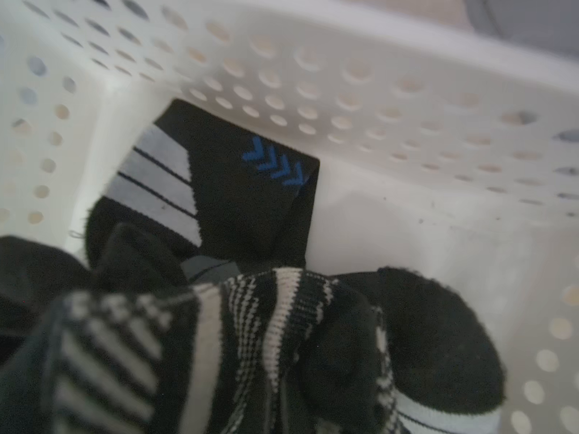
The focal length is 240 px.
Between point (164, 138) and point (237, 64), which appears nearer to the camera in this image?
point (237, 64)

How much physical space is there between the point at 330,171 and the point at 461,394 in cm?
10.8

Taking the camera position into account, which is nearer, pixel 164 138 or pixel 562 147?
pixel 562 147

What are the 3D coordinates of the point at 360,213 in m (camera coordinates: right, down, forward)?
(0.040, -0.001, 0.142)

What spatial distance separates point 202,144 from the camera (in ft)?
0.40

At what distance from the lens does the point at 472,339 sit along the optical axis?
96 mm

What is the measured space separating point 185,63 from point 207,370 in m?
0.10

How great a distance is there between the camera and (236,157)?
0.401ft

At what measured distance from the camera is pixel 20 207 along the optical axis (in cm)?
12.1

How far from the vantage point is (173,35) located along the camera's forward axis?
8.3 centimetres

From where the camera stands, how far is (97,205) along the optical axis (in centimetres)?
11.1

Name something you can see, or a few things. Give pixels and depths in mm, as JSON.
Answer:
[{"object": "striped sock", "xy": [272, 319], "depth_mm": 79}]

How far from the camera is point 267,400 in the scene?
0.07 m

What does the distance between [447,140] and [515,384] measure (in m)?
0.13

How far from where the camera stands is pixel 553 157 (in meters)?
0.08

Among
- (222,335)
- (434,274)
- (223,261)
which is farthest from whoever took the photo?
(434,274)

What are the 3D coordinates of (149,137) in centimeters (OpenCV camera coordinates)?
(-6.8, -3.5, 11.6)

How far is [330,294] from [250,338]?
30 millimetres
